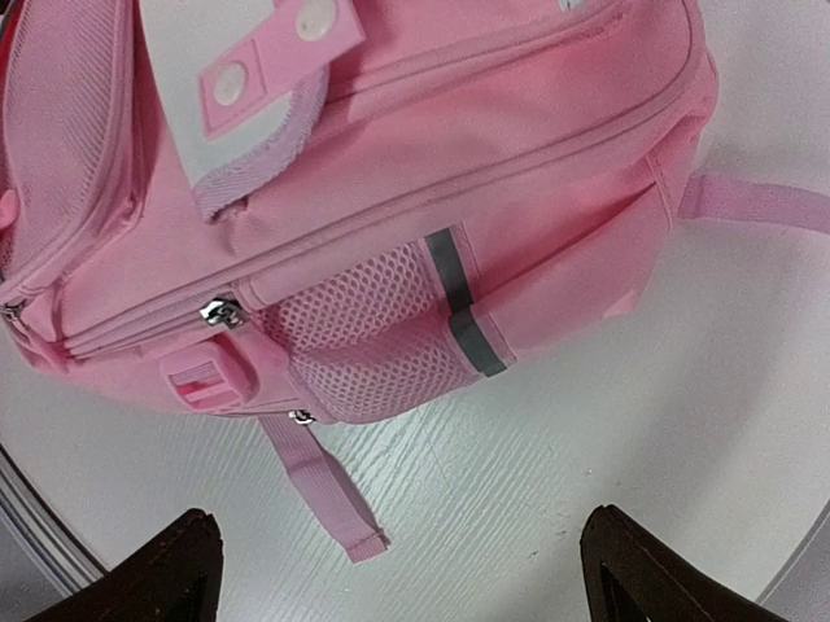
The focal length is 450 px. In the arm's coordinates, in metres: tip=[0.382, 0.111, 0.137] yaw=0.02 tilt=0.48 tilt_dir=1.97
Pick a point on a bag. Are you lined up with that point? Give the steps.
Bag: pixel (344, 262)
Spot straight below the gripper: (459, 403)
Error right in the image ≈ -0.031 m
Error up in the image ≈ 0.066 m
Image right, in the arm's axes = (cos(yaw), sin(yaw)) = (cos(0.02), sin(0.02)) = (1.000, 0.020)
Image up, in the arm's axes = (-sin(yaw), cos(yaw)) = (-0.020, 1.000)
Move = error right × image right + error up × image up = -0.031 × (1.000, 0.020) + 0.066 × (-0.020, 1.000) = (-0.032, 0.065) m
New position = tip + move = (0.382, 0.111) + (-0.032, 0.065) = (0.350, 0.176) m
Length of the move = √((-0.032)² + 0.065²) = 0.072 m
Lined up (within 0.02 m)? 0.072 ≥ 0.02, so no
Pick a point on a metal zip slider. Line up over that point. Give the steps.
Metal zip slider: pixel (223, 311)
Spot straight below the gripper: (459, 403)
Error right in the image ≈ -0.074 m
Error up in the image ≈ 0.050 m
Image right, in the arm's axes = (cos(yaw), sin(yaw)) = (cos(0.02), sin(0.02)) = (1.000, 0.020)
Image up, in the arm's axes = (-sin(yaw), cos(yaw)) = (-0.020, 1.000)
Move = error right × image right + error up × image up = -0.074 × (1.000, 0.020) + 0.050 × (-0.020, 1.000) = (-0.075, 0.049) m
New position = tip + move = (0.382, 0.111) + (-0.075, 0.049) = (0.307, 0.160) m
Length of the move = √((-0.075)² + 0.049²) = 0.090 m
Lined up already (within 0.02 m)? 0.090 ≥ 0.02, so no
